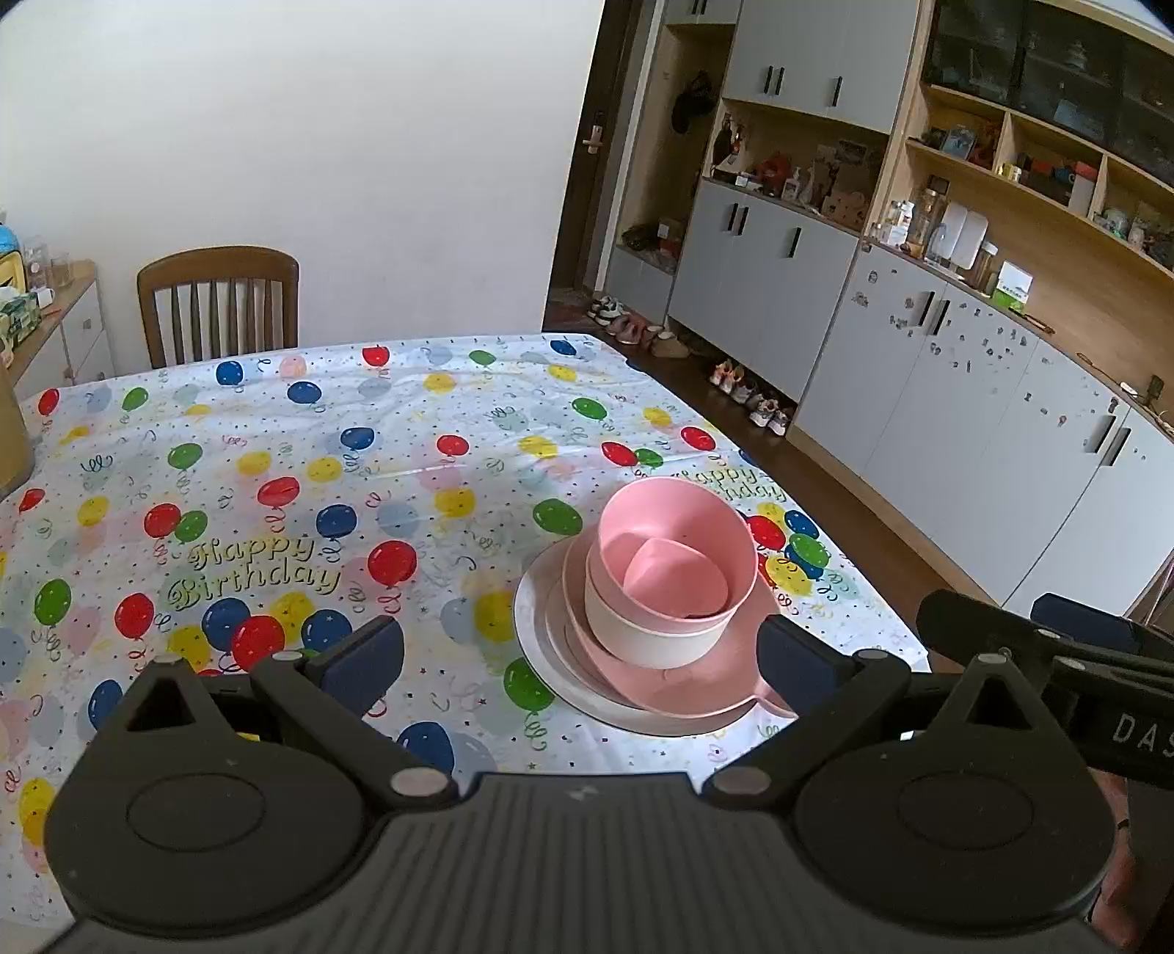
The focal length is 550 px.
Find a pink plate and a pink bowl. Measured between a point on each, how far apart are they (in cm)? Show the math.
Pink plate: pixel (682, 685), depth ≈ 36.7 cm
Pink bowl: pixel (676, 547), depth ≈ 39.4 cm
Gap in the image plane ≈ 9.7 cm
Depth gap = 39.4 − 36.7 = 2.7 cm
Distance = √(gap in the image plane² + depth gap²) = √(9.7² + 2.7²) = 10.1 cm
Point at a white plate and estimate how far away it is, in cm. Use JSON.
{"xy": [544, 639], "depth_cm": 38.4}
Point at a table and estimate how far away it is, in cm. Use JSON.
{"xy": [308, 469], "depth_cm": 51.6}
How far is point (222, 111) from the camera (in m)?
0.831
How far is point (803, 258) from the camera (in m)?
2.103
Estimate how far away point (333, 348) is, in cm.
71.7
